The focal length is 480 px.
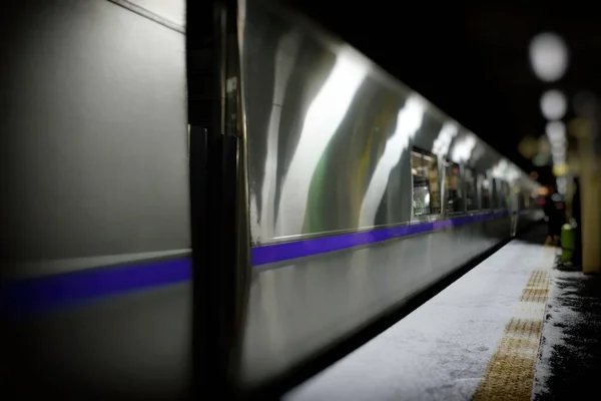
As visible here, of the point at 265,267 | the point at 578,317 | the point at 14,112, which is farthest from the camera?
the point at 578,317

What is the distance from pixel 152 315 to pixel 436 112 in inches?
231

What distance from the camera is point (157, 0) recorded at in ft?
8.89

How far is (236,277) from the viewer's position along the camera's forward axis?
3021 mm

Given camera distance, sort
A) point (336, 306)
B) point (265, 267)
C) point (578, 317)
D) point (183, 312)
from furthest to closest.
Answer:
point (578, 317) → point (336, 306) → point (265, 267) → point (183, 312)

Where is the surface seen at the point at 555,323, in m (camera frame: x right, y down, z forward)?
(2.71, 1.31, 5.10)

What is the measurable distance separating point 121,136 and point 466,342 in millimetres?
3585

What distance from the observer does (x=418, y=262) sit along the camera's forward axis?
6715 millimetres

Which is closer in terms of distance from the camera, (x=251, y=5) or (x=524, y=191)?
(x=251, y=5)

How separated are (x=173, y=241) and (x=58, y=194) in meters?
0.75

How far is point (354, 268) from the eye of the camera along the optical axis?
4680 mm

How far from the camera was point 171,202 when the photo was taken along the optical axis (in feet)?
9.04

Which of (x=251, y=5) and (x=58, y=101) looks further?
(x=251, y=5)

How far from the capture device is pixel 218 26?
307cm

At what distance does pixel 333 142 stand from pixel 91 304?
2632mm

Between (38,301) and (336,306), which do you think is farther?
(336,306)

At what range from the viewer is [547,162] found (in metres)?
37.7

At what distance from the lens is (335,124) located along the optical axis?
4.35 meters

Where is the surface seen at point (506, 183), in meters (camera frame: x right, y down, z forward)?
(6.88, -0.55, 16.02)

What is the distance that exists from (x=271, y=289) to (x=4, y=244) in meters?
1.81

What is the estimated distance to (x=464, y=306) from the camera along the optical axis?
5961 millimetres

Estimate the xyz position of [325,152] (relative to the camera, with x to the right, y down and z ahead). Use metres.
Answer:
(0.21, -0.41, 4.17)

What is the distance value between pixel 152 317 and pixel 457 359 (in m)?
2.64
